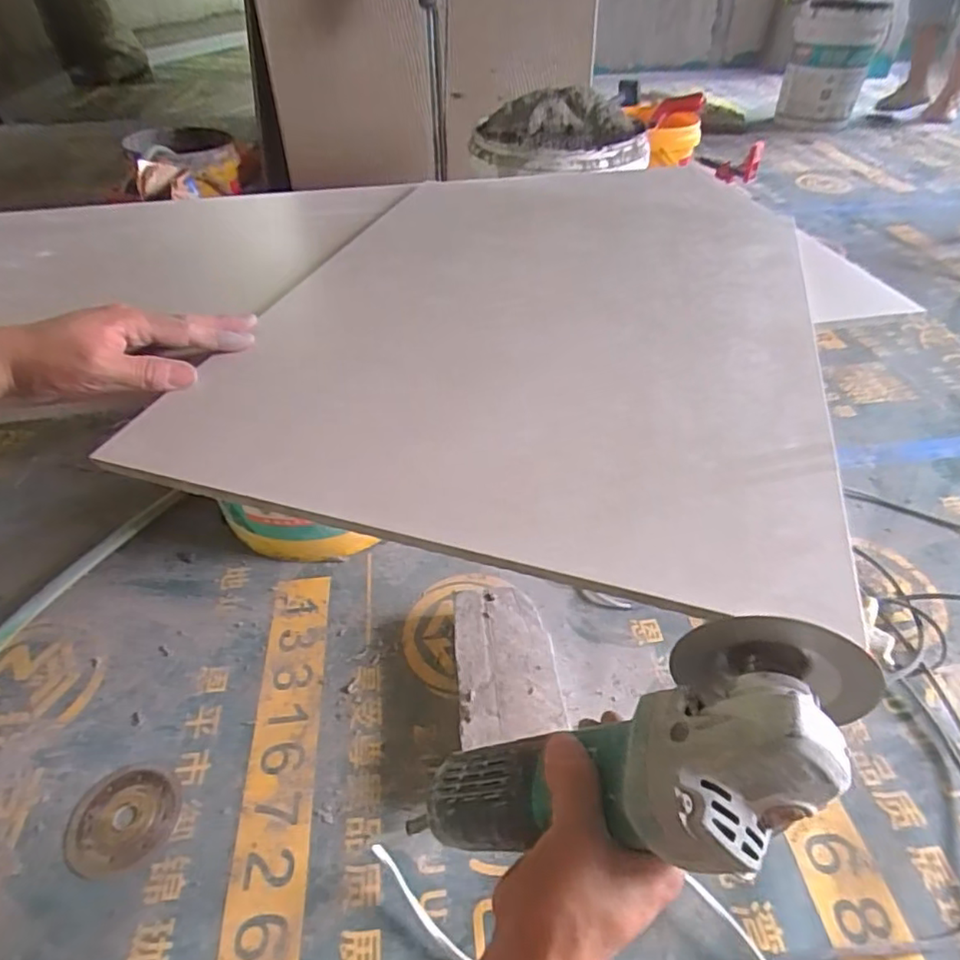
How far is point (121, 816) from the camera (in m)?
0.555
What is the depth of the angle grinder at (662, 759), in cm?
32.1
